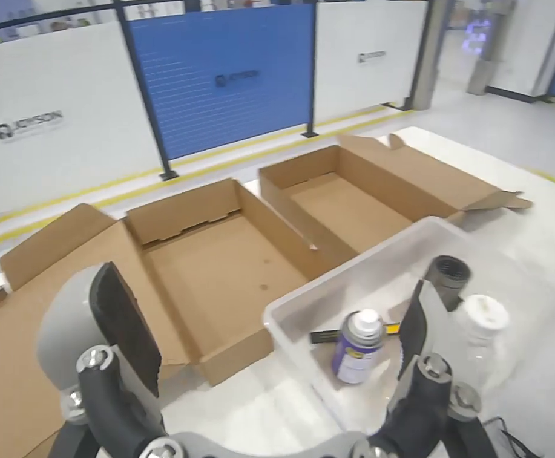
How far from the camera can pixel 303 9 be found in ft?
8.004

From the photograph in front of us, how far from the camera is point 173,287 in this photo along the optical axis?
0.443 meters

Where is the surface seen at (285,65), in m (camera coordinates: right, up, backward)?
(0.065, 1.380, -2.607)

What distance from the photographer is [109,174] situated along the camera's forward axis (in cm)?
228.1

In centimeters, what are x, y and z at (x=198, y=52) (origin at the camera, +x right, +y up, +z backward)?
(-57.5, 128.5, -221.6)

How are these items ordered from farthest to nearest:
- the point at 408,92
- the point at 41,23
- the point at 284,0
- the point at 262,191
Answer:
the point at 408,92
the point at 284,0
the point at 41,23
the point at 262,191

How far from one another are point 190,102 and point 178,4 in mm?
625

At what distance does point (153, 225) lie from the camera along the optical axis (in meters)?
0.511

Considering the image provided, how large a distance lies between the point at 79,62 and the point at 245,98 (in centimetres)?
122.0

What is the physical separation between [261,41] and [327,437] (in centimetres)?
272.0

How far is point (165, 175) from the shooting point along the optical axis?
246.8cm

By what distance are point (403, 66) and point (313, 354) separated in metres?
3.731

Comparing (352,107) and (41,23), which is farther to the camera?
(352,107)

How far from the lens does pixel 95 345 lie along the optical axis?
85 millimetres

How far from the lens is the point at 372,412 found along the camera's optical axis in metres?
0.299

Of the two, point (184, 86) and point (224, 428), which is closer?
point (224, 428)

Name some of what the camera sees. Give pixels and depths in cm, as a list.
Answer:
- spray can (359, 344): 26.7 cm

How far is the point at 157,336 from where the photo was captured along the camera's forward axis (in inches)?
12.08
